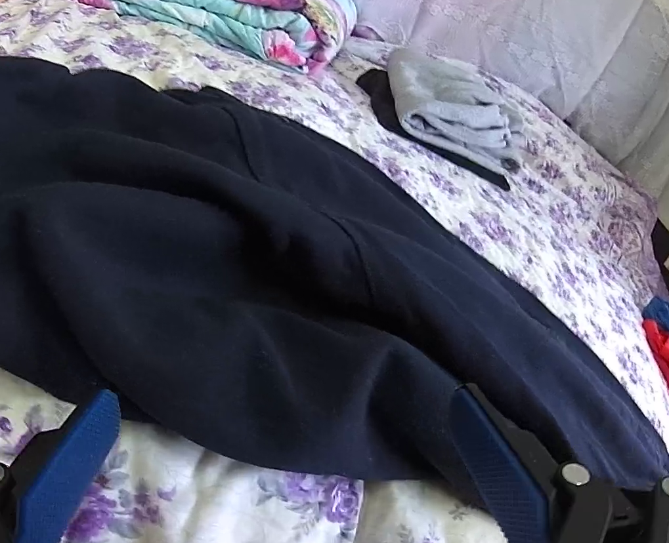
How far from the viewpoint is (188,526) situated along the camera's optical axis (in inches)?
4.24

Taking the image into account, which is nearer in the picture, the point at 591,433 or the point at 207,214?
the point at 207,214

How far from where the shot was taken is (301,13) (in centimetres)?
47.1

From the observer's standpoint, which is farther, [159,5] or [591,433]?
[159,5]

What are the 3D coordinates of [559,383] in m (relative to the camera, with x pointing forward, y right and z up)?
(0.211, 0.138, -0.066)

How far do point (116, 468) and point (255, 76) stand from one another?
0.431 metres

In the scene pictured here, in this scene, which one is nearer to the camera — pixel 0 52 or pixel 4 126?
pixel 4 126

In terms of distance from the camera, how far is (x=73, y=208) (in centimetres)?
10.5

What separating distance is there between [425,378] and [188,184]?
0.116 meters

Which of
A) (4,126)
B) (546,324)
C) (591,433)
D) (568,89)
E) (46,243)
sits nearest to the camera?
(46,243)

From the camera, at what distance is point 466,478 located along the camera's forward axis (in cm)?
16.0

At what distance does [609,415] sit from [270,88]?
0.443 meters

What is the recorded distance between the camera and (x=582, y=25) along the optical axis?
2.338 ft

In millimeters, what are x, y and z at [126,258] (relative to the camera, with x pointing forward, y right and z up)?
(118, -67, 4)

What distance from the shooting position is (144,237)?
125mm

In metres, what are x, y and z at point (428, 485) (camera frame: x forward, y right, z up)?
(0.174, 0.048, -0.103)

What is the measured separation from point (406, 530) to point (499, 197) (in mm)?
537

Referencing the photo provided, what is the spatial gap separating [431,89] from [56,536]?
0.670m

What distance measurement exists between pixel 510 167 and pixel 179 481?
2.169 ft

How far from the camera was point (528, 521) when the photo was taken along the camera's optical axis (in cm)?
6.4

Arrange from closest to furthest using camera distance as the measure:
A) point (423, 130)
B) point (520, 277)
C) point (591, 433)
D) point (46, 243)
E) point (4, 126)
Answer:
point (46, 243), point (4, 126), point (591, 433), point (520, 277), point (423, 130)

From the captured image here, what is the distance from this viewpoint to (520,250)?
0.474 metres

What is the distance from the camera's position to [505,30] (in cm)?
77.3
